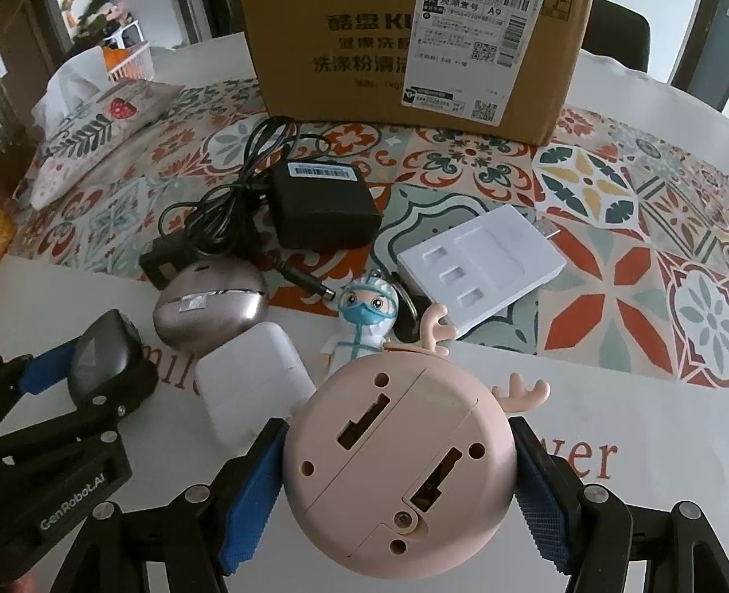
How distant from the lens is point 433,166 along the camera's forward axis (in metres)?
0.226

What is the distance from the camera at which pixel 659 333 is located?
150 mm

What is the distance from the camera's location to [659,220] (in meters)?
0.195

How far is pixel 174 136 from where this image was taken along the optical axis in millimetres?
307

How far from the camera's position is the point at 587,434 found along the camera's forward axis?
0.424 ft

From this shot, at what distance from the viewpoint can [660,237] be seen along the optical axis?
0.186m

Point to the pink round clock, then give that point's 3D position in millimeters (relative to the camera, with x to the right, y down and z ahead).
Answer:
(399,469), at (9, 45, 84)

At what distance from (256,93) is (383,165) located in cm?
21.3

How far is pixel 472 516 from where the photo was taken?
0.075 metres

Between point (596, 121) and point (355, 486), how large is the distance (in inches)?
14.92

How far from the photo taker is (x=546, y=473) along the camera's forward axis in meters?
0.072

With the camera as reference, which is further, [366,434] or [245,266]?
[245,266]

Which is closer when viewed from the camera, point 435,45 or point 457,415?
point 457,415

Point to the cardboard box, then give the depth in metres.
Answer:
(419, 33), 0.180 metres

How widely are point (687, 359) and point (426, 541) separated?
0.611 feet

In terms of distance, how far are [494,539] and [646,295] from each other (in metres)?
0.164

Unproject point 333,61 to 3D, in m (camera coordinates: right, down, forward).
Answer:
(-0.026, -0.171, 0.215)

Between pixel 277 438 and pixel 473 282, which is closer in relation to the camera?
pixel 277 438

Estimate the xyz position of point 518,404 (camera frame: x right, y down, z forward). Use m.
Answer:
(0.059, 0.041, 0.123)
